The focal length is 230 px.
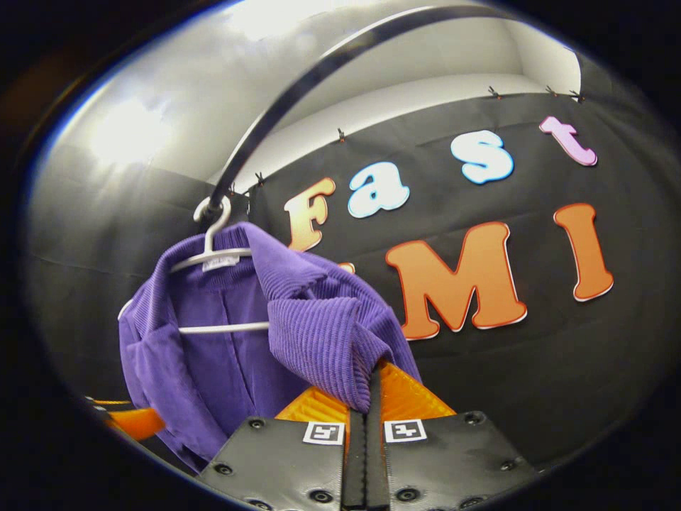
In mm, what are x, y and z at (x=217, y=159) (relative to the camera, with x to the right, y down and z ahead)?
(-1330, -1155, 1983)

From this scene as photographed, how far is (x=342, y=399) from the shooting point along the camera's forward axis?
84 mm

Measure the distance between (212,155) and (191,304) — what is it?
7.974 ft

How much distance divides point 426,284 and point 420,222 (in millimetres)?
196

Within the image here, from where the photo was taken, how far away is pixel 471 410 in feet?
1.33

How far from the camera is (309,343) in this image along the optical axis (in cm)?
10.8

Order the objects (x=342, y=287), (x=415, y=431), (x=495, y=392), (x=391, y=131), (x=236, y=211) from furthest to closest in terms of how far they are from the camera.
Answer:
(x=236, y=211)
(x=391, y=131)
(x=495, y=392)
(x=342, y=287)
(x=415, y=431)

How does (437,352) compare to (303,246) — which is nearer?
(437,352)

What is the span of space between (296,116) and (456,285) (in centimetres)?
196.0

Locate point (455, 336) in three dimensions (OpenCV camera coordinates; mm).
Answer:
(287, 232, 488)

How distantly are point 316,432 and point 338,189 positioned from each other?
2.639ft

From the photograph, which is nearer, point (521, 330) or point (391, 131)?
point (521, 330)

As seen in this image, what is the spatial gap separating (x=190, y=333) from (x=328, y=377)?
0.23m

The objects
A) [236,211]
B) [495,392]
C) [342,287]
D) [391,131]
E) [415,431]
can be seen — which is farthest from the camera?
[236,211]

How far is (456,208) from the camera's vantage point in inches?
21.63

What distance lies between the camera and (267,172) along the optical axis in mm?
1131

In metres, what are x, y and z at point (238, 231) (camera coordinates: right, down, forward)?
(-0.125, -0.033, 0.259)

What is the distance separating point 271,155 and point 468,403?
2.10 metres

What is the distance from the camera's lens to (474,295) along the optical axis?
1.579 ft

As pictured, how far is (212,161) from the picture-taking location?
197.9cm

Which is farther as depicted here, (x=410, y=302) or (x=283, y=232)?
(x=283, y=232)

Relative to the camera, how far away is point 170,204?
82.1cm

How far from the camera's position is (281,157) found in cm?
159.6
